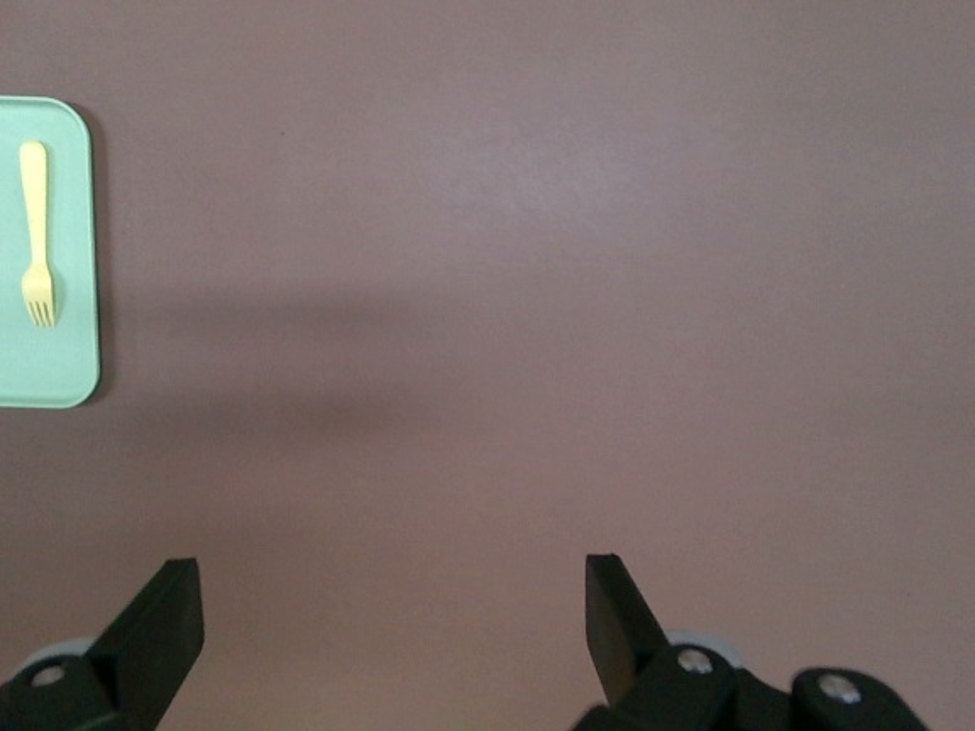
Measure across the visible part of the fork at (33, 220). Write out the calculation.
True size ≈ 15.6 cm
Opposite edges: (30, 141), (39, 325)
Apparent size = √((39 − 30)² + (325 − 141)²) = 184 px
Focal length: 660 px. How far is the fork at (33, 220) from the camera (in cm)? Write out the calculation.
Distance from the camera = focal length × true size ÷ apparent size = 660 × 15.6 ÷ 184 = 56.0 cm
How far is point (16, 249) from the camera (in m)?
0.561
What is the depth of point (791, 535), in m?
0.614
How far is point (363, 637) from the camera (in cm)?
62.8
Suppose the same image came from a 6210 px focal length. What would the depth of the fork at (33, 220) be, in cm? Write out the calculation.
Distance from the camera = focal length × true size ÷ apparent size = 6210 × 15.6 ÷ 184 = 526.5 cm
